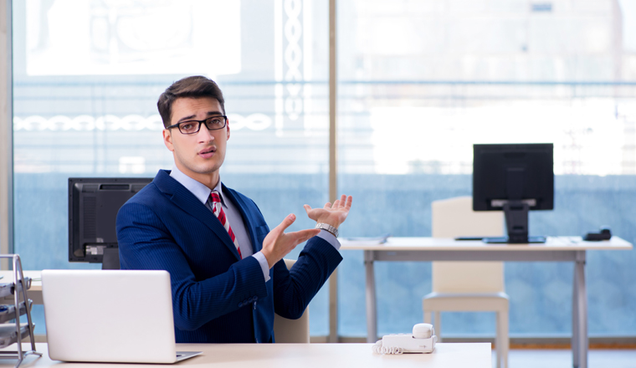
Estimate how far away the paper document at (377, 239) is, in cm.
590.0
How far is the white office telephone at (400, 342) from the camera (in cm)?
415.6
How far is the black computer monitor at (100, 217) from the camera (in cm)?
514.0
